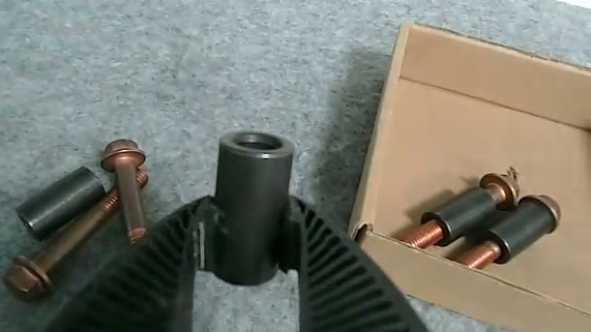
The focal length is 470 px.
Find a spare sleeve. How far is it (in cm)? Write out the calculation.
Pixel: (60, 201)
Opposite edges: (50, 185), (73, 217)
Span in the image = √((73 − 50)² + (217 − 185)²) = 39 px
Real span ≈ 1.8 cm
Depth = focal length × real span / span in the image = 470 × 1.8 / 39 = 21.7 cm
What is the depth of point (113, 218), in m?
0.21
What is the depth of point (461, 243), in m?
0.22
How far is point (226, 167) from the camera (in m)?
0.12
